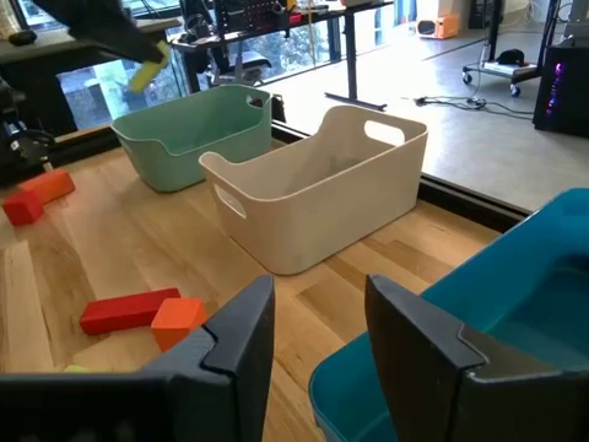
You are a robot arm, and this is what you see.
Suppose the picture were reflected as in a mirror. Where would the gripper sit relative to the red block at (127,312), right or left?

Left

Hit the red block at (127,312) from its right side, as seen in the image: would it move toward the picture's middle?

No

